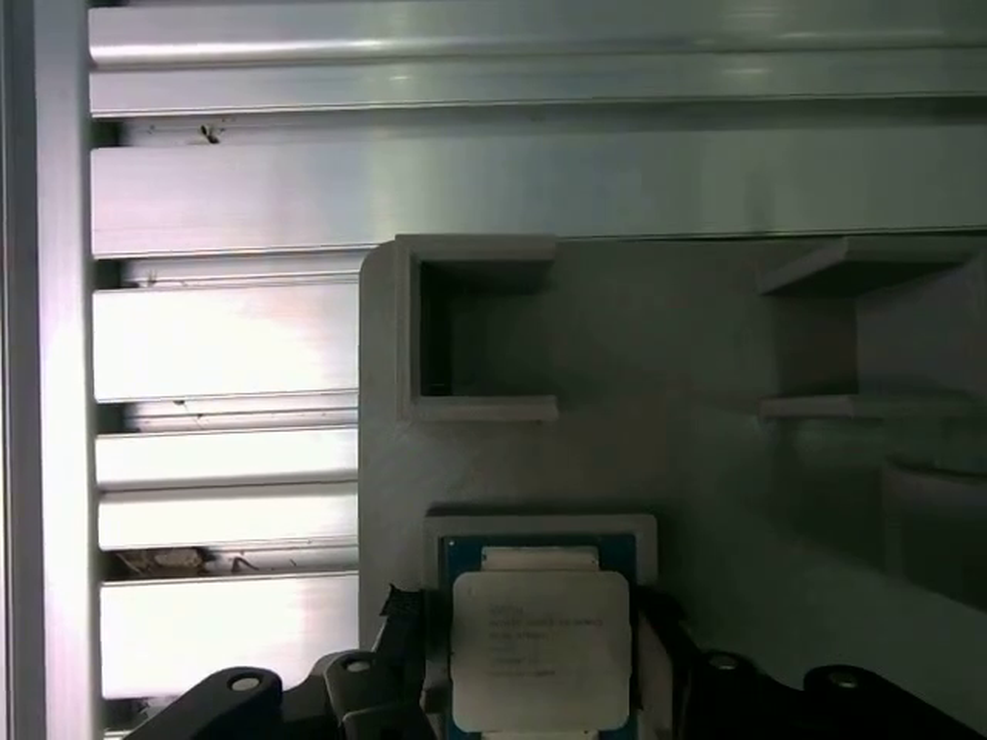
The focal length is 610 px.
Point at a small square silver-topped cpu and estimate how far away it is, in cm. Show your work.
Pixel: (540, 662)
Endpoints: (451, 651), (629, 651)
Apparent size = 629 − 451 = 178 px
Actual size ≈ 4.3 cm
Depth = focal length × actual size ÷ apparent size = 610 × 4.3 ÷ 178 = 14.7 cm
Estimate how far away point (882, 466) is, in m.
0.165
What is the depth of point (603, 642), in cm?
14.5
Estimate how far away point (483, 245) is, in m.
0.127
